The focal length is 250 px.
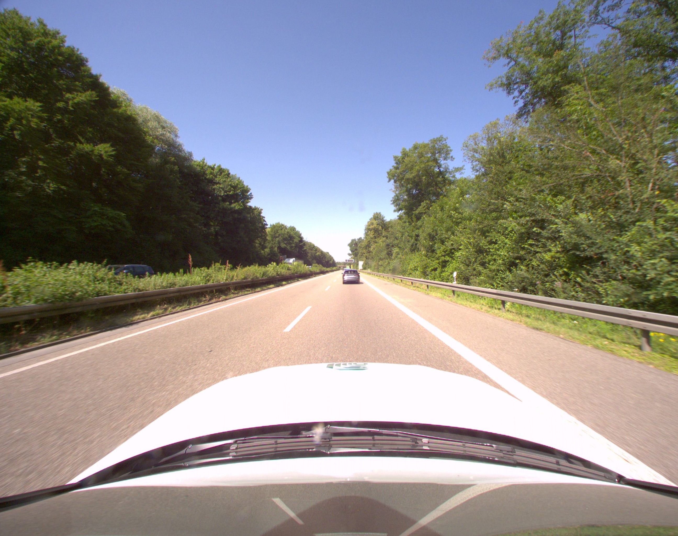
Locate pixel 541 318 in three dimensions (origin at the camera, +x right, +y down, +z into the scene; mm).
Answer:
(5438, 1414, 6966)

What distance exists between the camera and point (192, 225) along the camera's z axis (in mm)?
42101

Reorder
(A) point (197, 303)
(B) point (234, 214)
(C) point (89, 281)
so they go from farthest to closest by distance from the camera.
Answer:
(B) point (234, 214) > (A) point (197, 303) > (C) point (89, 281)

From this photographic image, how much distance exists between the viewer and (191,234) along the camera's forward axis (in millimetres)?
39609

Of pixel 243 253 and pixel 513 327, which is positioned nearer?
pixel 513 327

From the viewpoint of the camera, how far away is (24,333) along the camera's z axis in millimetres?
5182

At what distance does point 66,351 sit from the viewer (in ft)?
15.7

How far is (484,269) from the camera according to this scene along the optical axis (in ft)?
40.1

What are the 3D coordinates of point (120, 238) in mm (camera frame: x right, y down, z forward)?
(-23015, -2840, 26138)

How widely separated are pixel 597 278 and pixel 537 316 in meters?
1.94

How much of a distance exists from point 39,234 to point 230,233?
96.2ft

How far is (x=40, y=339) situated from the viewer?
5.23 meters

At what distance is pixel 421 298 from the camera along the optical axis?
12.4 meters

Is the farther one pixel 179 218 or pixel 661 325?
pixel 179 218

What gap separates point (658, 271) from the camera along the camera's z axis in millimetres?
5556

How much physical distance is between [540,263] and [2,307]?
1449 centimetres

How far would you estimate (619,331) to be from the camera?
5112 mm

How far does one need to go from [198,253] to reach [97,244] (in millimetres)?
16948

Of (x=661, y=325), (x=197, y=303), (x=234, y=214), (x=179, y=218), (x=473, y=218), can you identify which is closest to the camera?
(x=661, y=325)

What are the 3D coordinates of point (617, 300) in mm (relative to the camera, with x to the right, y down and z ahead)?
(6612, 819, 6127)

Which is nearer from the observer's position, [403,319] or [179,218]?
[403,319]

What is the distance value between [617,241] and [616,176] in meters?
2.16

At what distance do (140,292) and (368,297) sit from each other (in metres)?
9.28
